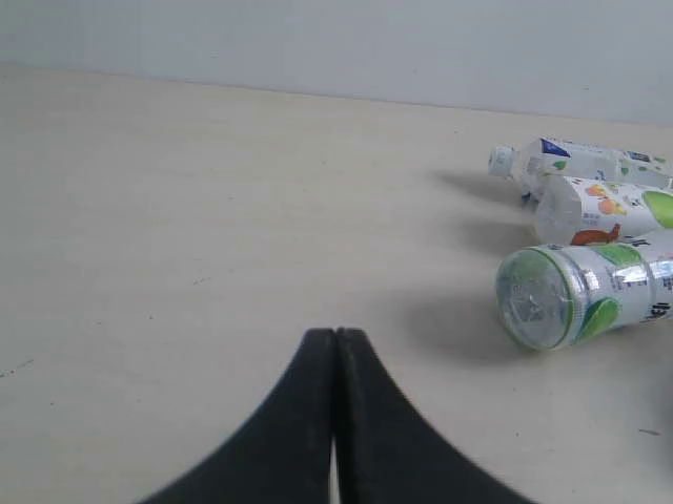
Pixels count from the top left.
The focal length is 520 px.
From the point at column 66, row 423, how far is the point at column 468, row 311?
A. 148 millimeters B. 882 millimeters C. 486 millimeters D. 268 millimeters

D

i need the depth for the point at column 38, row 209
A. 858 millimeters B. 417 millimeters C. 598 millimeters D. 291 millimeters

B

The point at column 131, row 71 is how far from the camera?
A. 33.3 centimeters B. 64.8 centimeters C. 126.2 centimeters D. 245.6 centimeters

B

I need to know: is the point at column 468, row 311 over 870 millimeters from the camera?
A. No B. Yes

A

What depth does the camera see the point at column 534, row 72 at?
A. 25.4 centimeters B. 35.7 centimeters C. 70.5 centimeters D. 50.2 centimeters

C

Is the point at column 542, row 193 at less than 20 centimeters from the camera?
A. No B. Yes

A

